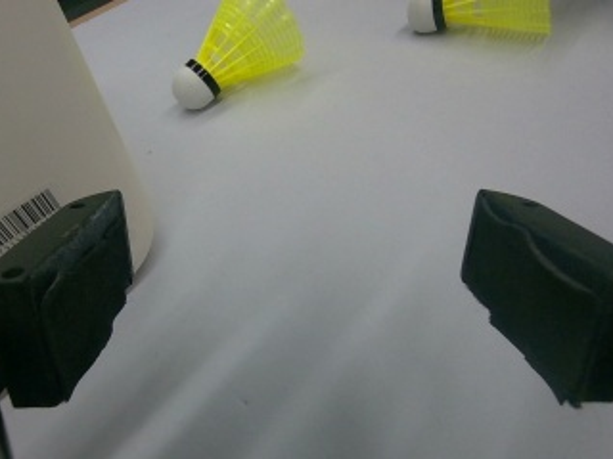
**Question:** Taking 10 in as the threshold, is the point at (420, 373) beyond it from the camera?
**Answer:** No

**Question:** Find out if the point at (117, 440) is farther than 10 in from the camera
**Answer:** No

**Question:** How far does the camera sit from the point at (48, 106)?
**Answer:** 4.5 in

**Question:** Estimate the distance from the camera to the point at (146, 415).
**Answer:** 5.1 in

**Question:** How far from the camera would you say the point at (474, 394) is?
**Answer:** 4.9 in

**Question:** In this picture, how far from the camera is the point at (470, 360)?
**Answer:** 5.2 in

**Question:** Can you tell how far the point at (37, 52) is from the camera?
**Answer:** 4.3 in

**Question:** Judging from the image, how far is the point at (470, 360) from the point at (37, 52)?
**Answer:** 6.1 in

